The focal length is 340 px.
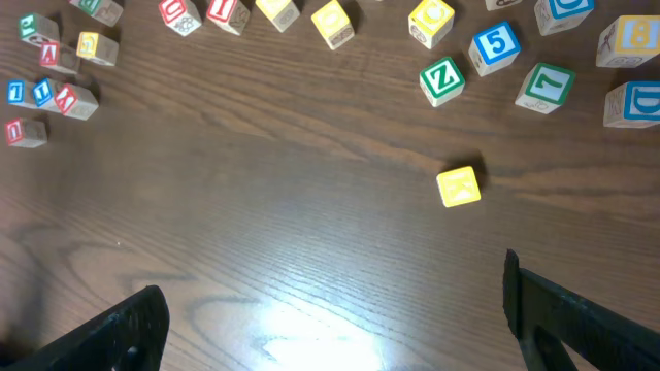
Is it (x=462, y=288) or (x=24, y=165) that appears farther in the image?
(x=24, y=165)

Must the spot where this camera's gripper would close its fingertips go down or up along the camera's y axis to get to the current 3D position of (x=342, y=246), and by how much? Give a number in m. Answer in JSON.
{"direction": "down", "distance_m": 0.031}

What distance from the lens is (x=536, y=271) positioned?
30.1cm

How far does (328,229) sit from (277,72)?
18.2 cm

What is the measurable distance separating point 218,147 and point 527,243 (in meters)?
0.337

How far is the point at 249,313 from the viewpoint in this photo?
37.7cm

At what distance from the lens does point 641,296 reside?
0.915ft

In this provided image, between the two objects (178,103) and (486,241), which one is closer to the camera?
(486,241)

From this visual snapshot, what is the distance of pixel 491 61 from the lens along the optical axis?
11.29 inches

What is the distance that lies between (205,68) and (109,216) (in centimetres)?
23.0

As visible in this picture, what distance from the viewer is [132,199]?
0.424m

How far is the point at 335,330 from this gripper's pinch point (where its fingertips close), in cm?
28.1

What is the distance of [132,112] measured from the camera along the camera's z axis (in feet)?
1.401

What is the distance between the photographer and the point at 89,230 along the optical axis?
1.450 ft

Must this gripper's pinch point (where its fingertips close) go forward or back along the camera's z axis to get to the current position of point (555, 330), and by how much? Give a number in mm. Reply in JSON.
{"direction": "back", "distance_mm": 19}

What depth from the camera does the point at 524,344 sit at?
0.087 meters

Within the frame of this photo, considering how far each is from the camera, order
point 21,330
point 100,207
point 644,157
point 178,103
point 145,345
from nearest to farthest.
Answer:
point 145,345 < point 644,157 < point 178,103 < point 100,207 < point 21,330

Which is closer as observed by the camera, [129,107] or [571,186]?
[571,186]

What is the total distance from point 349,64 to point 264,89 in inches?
3.89

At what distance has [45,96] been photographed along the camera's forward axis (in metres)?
0.426

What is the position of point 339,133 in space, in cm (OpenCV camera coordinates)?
(1.4, -5.3, 35.3)

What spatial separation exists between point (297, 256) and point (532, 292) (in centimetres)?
29.6

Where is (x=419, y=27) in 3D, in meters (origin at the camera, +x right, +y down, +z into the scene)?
(0.085, -0.144, 0.307)

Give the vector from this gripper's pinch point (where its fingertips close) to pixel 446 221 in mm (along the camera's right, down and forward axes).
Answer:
(115, 1, 228)

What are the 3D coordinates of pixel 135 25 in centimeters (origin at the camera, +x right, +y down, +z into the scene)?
(-24.8, -20.6, 43.0)

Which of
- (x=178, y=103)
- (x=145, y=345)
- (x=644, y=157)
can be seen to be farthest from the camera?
(x=178, y=103)

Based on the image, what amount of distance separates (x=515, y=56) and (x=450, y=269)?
20.2 cm
